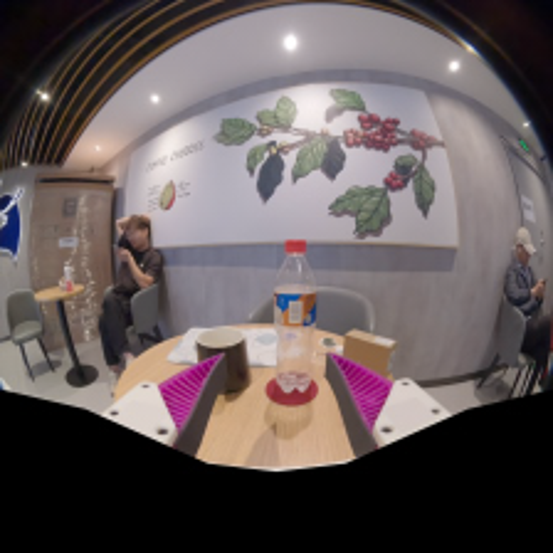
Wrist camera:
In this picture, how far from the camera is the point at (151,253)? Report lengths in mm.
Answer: 1691 mm
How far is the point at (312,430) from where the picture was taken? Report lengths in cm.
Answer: 24.0 cm
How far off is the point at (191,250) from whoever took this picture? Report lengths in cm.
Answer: 163.7 cm
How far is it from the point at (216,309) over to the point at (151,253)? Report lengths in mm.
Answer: 789 mm
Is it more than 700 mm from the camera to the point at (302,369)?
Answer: no
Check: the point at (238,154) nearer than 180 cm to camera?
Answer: yes
